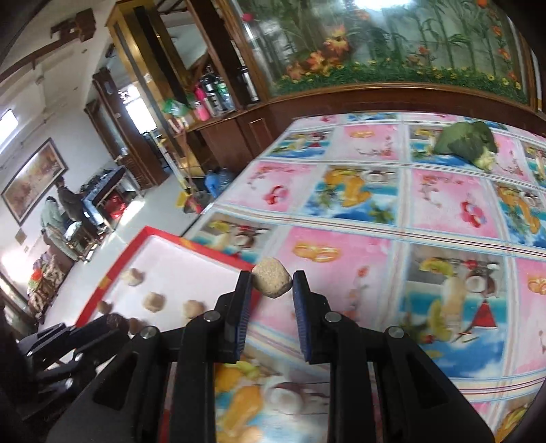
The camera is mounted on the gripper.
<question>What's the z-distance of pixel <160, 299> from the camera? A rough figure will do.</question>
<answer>0.23 m</answer>
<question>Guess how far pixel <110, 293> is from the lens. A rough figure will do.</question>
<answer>0.27 m</answer>
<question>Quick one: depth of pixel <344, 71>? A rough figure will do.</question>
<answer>0.90 m</answer>
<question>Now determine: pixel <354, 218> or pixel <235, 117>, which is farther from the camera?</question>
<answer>pixel <235, 117></answer>
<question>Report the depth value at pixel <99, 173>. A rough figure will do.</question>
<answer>3.24 m</answer>
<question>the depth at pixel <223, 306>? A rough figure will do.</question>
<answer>0.09 m</answer>
